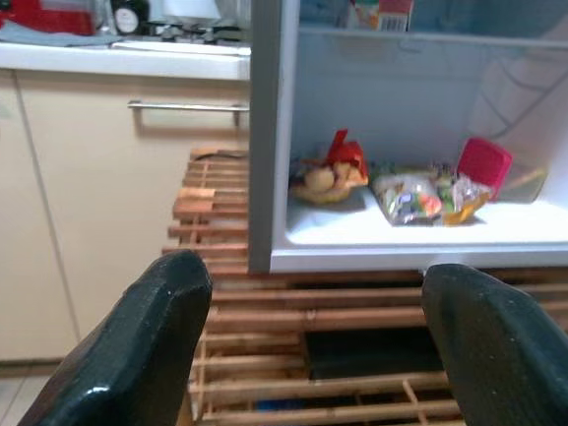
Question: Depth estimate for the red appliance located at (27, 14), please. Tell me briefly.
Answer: Depth: 35 inches.

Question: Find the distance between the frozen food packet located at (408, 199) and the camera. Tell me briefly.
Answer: 17 inches or so.

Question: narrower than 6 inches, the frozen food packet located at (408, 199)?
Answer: yes

